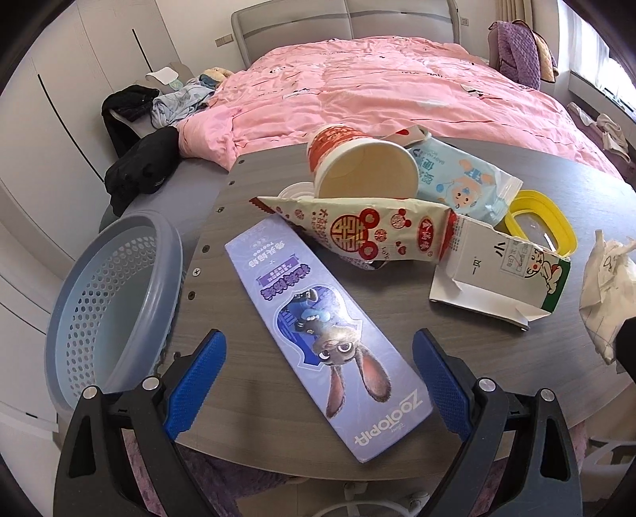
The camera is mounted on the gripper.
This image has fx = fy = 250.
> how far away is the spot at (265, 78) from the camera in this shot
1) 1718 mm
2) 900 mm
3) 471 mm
2
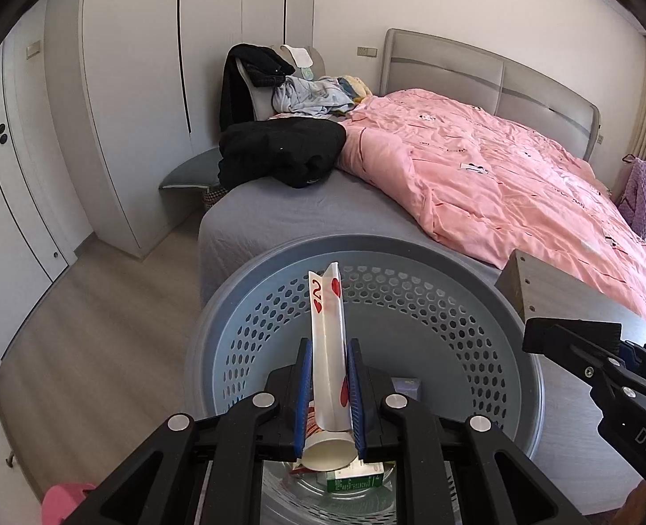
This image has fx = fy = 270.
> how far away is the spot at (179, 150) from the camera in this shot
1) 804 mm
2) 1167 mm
2
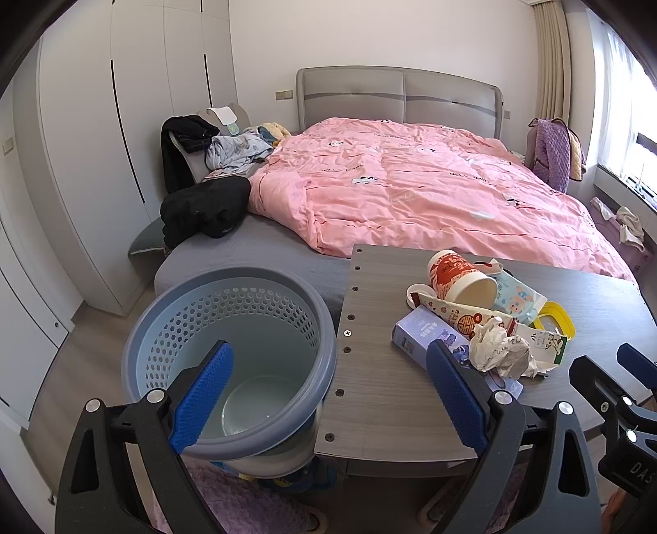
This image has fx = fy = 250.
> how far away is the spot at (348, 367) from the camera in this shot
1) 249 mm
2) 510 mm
1
